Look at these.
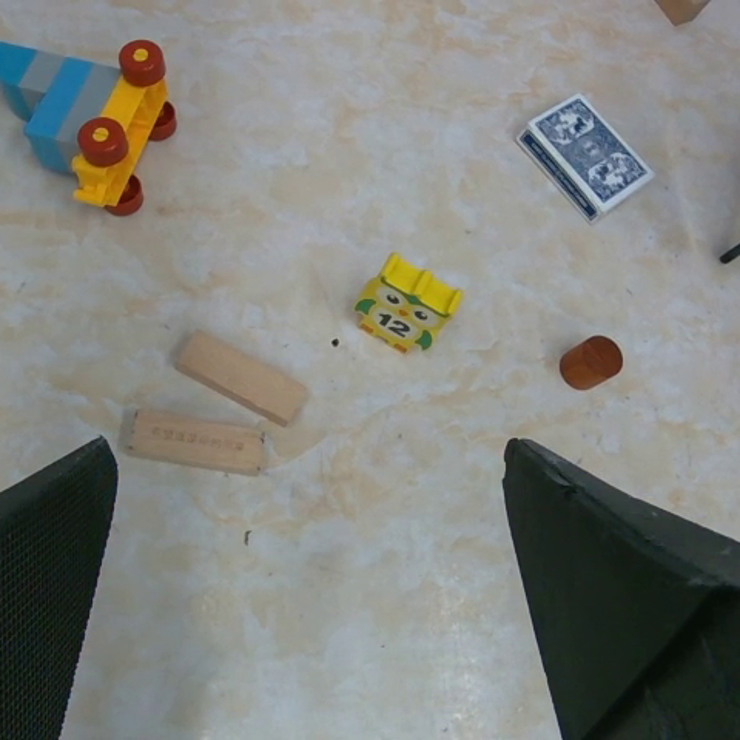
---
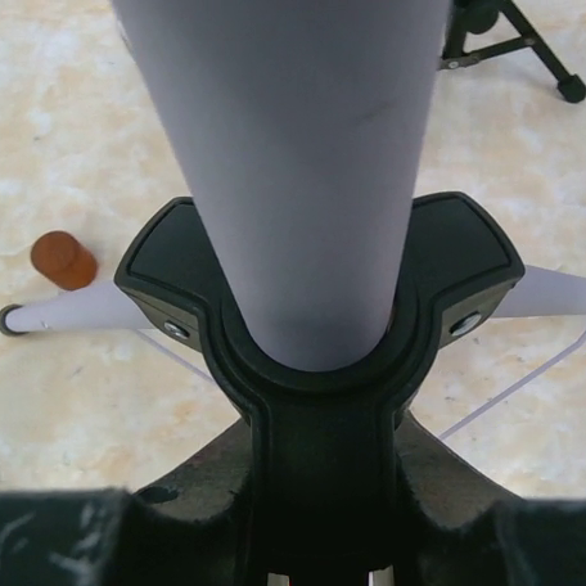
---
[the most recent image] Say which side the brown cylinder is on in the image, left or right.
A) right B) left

B

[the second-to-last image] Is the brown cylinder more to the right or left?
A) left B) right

B

